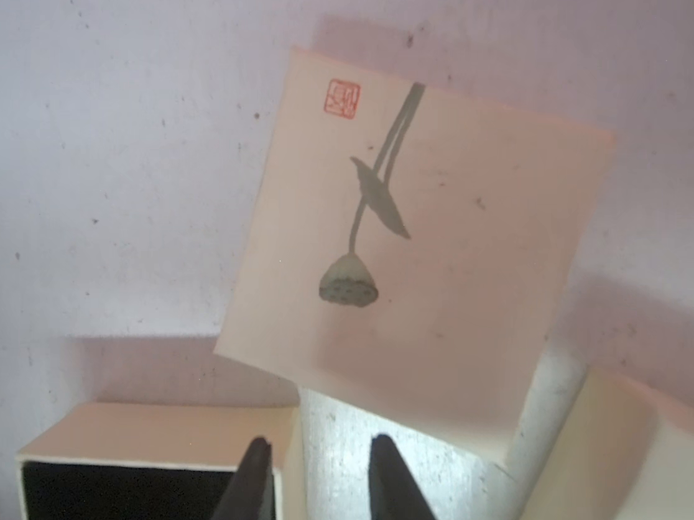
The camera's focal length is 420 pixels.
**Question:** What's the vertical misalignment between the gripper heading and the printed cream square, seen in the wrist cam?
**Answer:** Shift 0.031 m up to line up.

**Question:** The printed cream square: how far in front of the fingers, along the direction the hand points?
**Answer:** 0.036 m from the fingertips.

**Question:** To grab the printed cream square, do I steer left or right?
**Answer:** Right, judging by the image.

